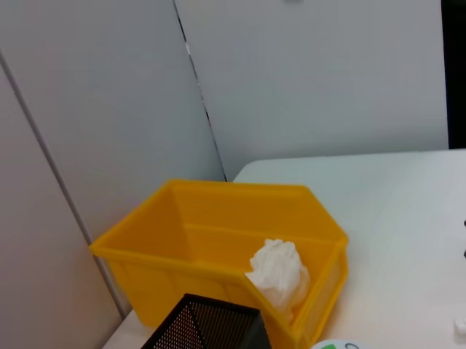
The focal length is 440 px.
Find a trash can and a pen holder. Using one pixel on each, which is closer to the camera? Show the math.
Trash can: pixel (219, 254), depth ~ 54.0 cm
Pen holder: pixel (207, 328), depth ~ 36.7 cm
Depths: 36.7 < 54.0
Closer: pen holder
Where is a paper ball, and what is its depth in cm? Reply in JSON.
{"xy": [278, 270], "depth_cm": 42.7}
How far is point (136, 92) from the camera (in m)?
0.609
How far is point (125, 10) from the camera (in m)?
0.611
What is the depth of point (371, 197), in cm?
61.1
